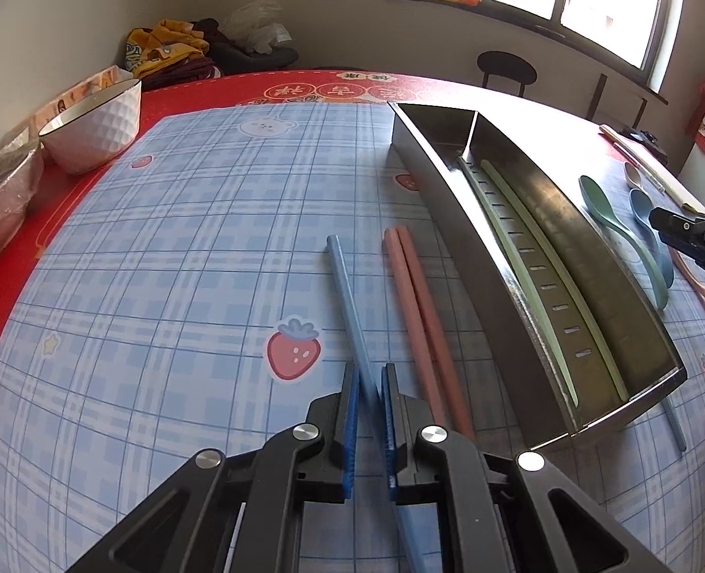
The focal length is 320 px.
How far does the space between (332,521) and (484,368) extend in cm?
9.6

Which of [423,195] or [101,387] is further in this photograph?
[423,195]

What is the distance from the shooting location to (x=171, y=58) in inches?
20.47

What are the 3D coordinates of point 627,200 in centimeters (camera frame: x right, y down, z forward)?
(33.3, -10.8, 26.8)

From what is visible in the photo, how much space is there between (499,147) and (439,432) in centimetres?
24.9

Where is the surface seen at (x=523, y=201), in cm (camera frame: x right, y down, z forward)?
(13.2, -6.7, 21.7)

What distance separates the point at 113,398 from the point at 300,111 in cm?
33.5

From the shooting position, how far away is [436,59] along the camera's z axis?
38.45 inches

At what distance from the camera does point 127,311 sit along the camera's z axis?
14.7cm

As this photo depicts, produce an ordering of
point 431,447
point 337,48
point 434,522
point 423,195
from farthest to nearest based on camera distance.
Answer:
point 337,48
point 423,195
point 434,522
point 431,447

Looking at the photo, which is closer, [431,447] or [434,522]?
[431,447]

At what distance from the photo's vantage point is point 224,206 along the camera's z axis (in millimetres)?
206

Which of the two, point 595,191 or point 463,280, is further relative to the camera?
point 595,191

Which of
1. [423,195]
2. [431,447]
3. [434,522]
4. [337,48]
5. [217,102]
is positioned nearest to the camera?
[431,447]

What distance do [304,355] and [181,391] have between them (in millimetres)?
60

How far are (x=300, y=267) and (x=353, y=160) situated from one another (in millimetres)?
125

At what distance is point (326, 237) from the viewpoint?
0.616 feet

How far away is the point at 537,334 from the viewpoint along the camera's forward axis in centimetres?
10.3

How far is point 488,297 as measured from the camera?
0.453ft

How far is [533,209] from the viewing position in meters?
0.205

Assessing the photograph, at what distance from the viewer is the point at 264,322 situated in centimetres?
14.9

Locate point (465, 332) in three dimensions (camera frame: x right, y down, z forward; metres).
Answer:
(0.056, 0.023, 0.149)

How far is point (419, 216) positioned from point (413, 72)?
115.9cm
